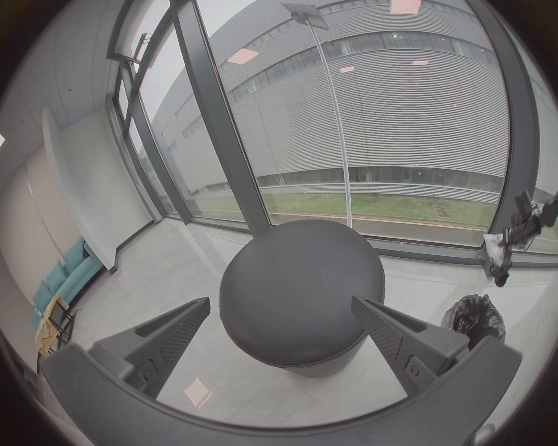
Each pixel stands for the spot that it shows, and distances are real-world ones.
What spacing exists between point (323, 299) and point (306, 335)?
0.055 meters

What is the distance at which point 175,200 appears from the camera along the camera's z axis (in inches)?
70.02

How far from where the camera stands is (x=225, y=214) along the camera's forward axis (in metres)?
1.480

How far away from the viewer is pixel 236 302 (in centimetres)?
22.9

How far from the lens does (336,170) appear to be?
68.5 centimetres

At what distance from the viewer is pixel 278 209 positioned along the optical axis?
1.039 meters

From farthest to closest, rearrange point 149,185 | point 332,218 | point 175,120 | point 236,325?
point 149,185 > point 175,120 > point 332,218 > point 236,325

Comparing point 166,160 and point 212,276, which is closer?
point 212,276

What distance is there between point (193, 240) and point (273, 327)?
62.96 inches

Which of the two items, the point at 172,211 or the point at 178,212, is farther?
the point at 172,211

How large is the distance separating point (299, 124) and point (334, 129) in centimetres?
17.2

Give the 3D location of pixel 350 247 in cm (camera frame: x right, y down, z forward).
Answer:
(12.9, 4.3, 25.7)

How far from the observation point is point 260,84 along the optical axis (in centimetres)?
58.7

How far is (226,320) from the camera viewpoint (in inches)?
8.39

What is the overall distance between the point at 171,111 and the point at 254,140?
1010 millimetres

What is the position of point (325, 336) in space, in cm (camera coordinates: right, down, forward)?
(5.7, 13.8, 15.4)

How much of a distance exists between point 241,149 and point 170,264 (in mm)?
1230

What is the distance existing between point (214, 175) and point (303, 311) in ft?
4.234

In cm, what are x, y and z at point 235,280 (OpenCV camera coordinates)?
(-8.3, 10.8, 27.3)

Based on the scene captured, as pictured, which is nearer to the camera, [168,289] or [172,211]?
[168,289]

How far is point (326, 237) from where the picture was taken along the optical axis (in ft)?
0.979

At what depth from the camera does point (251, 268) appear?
0.941ft

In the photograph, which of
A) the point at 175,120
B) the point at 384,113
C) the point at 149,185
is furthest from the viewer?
the point at 149,185
